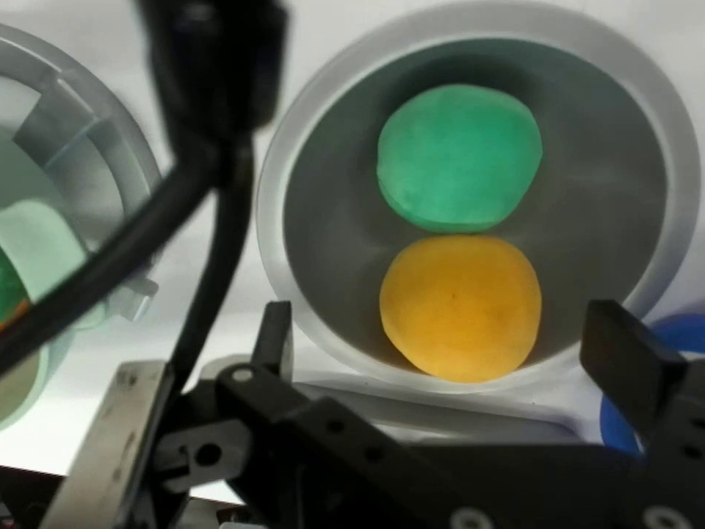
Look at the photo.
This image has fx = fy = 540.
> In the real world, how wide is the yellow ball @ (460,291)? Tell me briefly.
0.064 metres or so.
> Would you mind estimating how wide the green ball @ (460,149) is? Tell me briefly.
0.060 metres, roughly.
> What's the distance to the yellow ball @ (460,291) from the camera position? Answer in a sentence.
The yellow ball @ (460,291) sits about 0.212 metres away.
